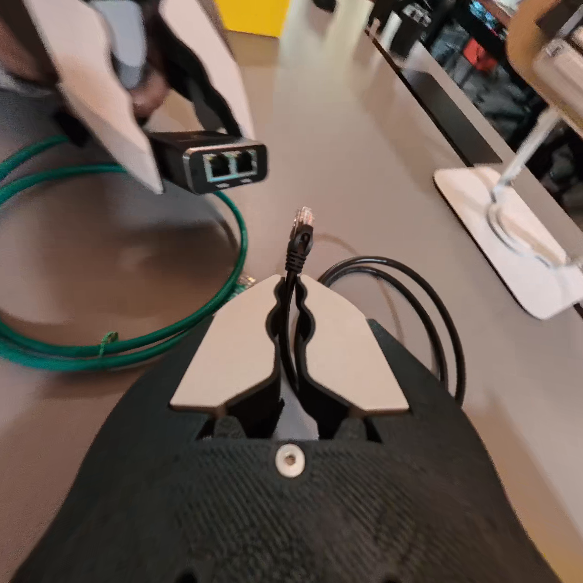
range to the box near (220, 161)	13 cm
closer: the surface at (312, 262) or the surface at (359, 121)	The surface at (312, 262)
shallower of the surface at (134, 141) and the surface at (383, 376)	The surface at (383, 376)
distant one of the surface at (472, 59), the surface at (513, 485)	The surface at (472, 59)
depth to the surface at (519, 465)	20 cm
